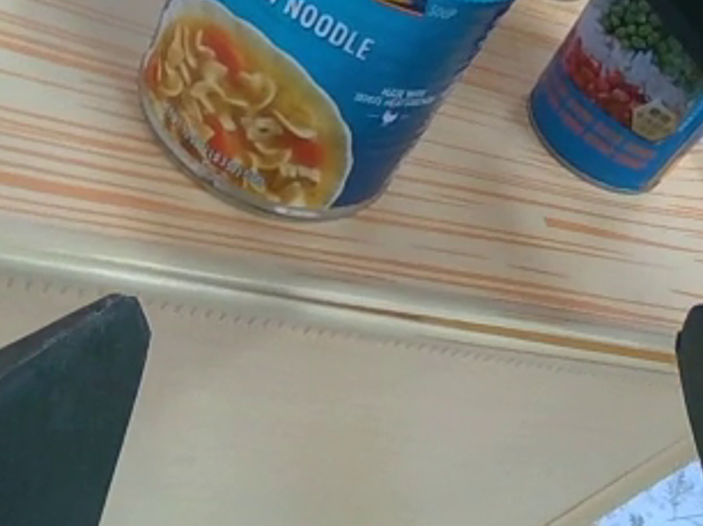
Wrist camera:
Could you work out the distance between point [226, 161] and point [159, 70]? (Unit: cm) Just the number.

3.1

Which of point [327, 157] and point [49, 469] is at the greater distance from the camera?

point [327, 157]

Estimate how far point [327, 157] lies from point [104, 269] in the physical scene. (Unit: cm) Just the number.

6.3

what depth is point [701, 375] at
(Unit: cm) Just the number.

13.4

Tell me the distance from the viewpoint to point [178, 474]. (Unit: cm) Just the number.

31.1

